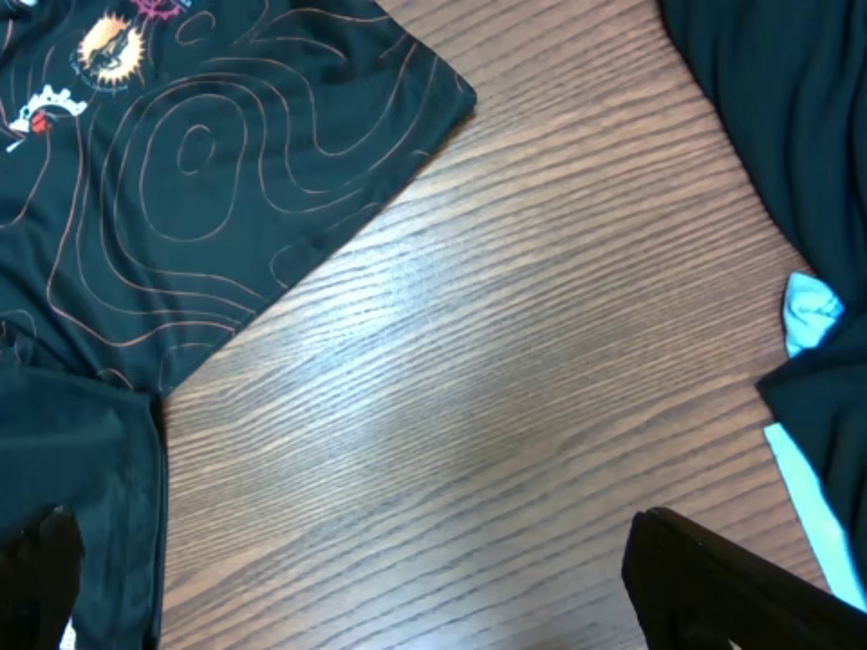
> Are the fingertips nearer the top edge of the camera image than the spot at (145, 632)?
Yes.
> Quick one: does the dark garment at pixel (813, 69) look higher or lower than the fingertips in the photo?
In the photo, the dark garment at pixel (813, 69) appears higher than the fingertips.
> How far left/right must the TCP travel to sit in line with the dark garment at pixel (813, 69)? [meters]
0.218 m to the right, approximately.
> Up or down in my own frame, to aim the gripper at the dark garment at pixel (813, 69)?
Shift up.
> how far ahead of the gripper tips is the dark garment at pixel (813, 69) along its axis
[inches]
Roughly 9.1 in ahead of the tips.
